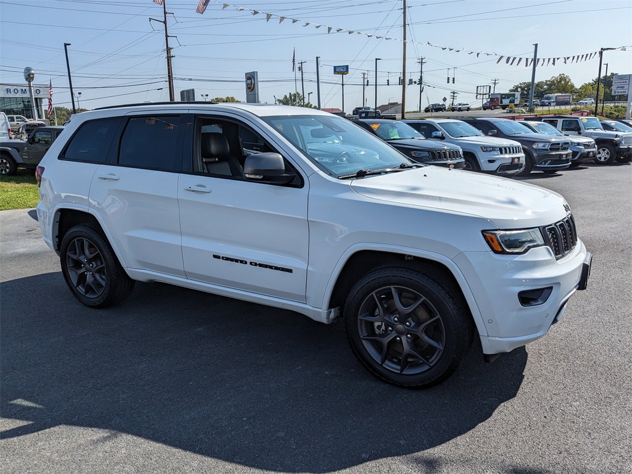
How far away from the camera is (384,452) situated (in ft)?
9.57

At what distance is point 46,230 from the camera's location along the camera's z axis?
538 cm

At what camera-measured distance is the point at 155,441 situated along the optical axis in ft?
9.94

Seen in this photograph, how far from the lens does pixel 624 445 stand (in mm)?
2889

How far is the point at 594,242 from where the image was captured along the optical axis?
24.6 ft

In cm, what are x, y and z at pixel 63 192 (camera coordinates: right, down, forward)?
(-242, -42, 510)

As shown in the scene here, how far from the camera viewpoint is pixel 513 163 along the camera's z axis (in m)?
13.9

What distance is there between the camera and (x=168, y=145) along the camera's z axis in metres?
4.55

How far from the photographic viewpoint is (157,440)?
3.04 meters

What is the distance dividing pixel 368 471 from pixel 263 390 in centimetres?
105

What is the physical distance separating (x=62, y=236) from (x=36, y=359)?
1647 millimetres

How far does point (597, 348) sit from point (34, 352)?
443 cm

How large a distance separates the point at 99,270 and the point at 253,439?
9.10ft

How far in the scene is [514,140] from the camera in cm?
1603

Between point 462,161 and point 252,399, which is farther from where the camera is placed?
point 462,161

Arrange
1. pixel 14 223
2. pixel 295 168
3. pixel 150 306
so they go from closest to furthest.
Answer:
pixel 295 168
pixel 150 306
pixel 14 223

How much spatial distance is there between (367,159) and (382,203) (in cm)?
102

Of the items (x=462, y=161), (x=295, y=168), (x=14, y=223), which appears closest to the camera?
(x=295, y=168)

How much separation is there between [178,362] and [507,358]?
248 centimetres

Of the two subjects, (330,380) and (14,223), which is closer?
(330,380)

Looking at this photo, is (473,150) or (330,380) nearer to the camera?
(330,380)

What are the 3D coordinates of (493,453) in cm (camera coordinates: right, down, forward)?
(96, 117, 288)

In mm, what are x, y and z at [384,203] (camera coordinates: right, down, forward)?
(447, -214, 3465)
